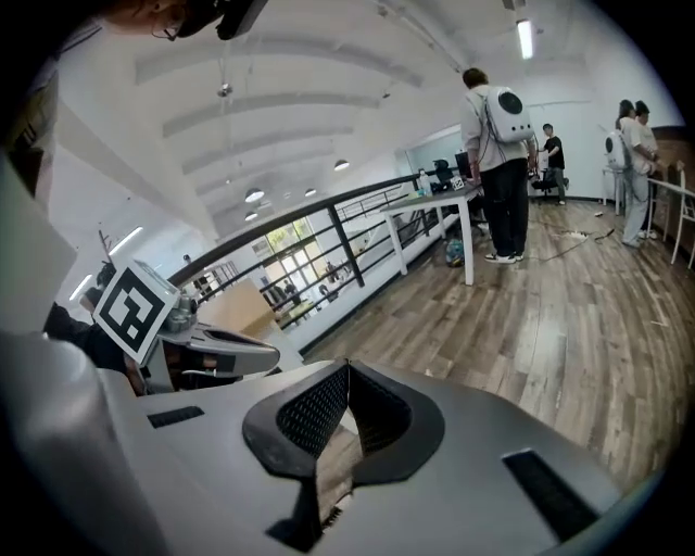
### Check: the spot at pixel (428, 197) nearer than 0.5 m to camera?
no

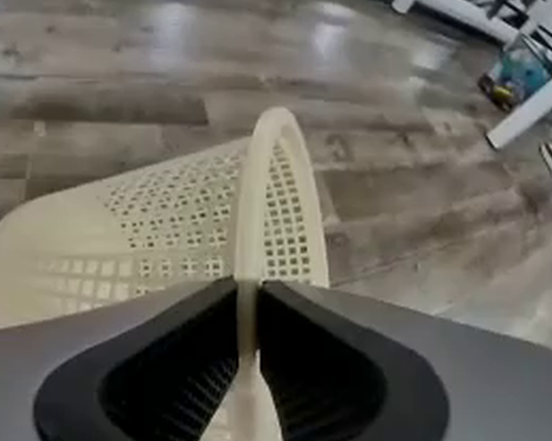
### Check: the spot at pixel (508, 41) nearer than 0.9 m to camera?
no

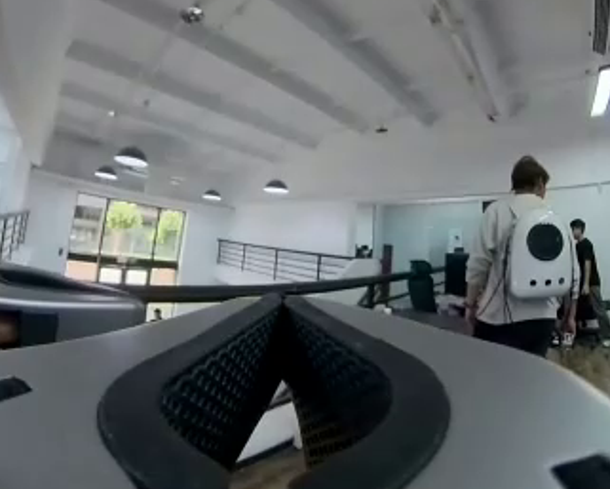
### Check: the spot at pixel (69, 200) nearer than 12 m to camera?
yes

